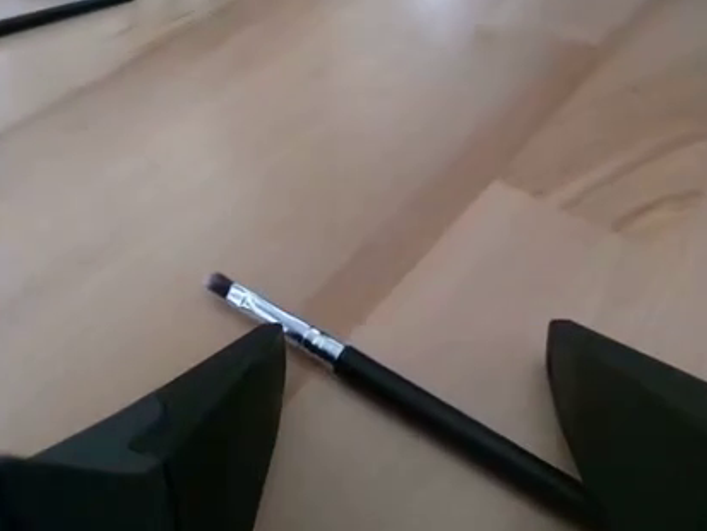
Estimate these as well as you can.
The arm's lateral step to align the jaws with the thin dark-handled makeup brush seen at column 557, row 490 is 1.9 centimetres to the right.
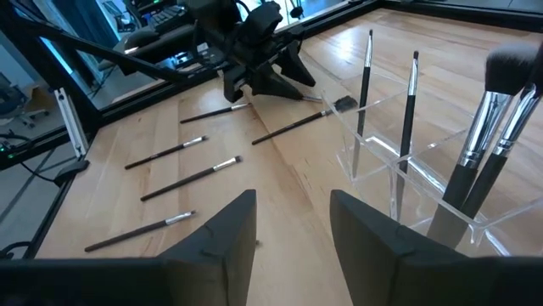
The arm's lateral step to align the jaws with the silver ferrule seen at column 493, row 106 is 12.2 centimetres to the right.
